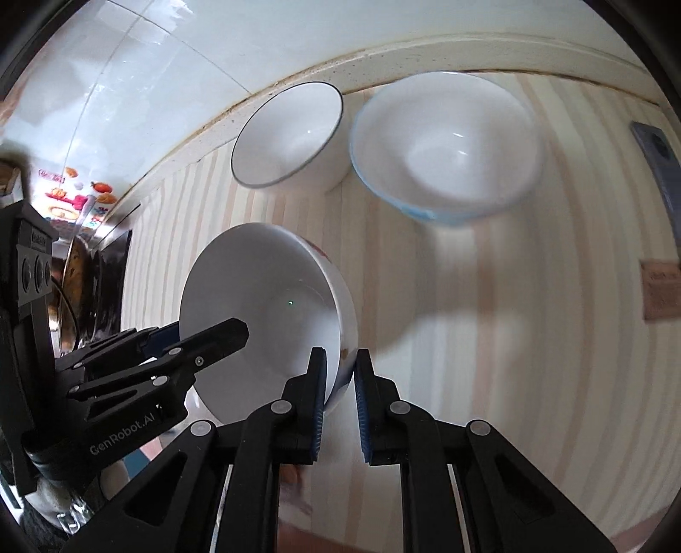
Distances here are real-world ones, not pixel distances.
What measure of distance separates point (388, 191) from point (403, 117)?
0.225ft

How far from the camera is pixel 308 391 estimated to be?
0.09m

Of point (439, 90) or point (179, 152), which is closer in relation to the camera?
point (439, 90)

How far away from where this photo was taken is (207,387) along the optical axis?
15.0cm

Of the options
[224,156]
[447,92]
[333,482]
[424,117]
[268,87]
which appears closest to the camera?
[447,92]

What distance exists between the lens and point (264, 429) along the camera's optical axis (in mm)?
66

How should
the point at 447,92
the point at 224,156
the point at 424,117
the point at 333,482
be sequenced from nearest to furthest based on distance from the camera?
the point at 447,92 < the point at 424,117 < the point at 333,482 < the point at 224,156

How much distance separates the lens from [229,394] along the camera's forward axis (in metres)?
0.16

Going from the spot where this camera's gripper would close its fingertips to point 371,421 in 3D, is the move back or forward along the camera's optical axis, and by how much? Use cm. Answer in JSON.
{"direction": "back", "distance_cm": 5.7}

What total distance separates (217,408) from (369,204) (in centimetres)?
18.6

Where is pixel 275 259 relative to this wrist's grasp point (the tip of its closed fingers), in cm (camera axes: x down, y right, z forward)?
(-5.4, -4.1, 3.1)

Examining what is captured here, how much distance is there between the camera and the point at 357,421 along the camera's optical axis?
18.3 centimetres

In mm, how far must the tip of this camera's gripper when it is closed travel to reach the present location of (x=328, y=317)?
44

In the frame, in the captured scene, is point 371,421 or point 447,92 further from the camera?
point 447,92

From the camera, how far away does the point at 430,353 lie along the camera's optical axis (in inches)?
6.60

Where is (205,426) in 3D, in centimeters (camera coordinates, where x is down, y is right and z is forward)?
(4.3, -4.2, 6.5)

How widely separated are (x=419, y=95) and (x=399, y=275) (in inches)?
5.16

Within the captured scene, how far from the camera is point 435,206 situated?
0.18 m

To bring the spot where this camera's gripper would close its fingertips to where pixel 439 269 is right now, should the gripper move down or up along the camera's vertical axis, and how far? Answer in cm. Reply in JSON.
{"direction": "up", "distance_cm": 4.9}

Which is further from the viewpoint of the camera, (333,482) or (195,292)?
(333,482)

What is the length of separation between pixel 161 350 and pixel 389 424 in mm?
159

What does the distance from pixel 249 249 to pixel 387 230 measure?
0.10 meters

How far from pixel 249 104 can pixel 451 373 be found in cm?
34.3

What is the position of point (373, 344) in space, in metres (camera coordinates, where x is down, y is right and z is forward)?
(0.041, 0.025, 0.187)

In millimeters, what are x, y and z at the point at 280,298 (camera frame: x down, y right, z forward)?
(8, -42, 185)

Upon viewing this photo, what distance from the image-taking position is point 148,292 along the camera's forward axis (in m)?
0.36

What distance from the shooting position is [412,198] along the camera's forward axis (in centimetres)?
18.0
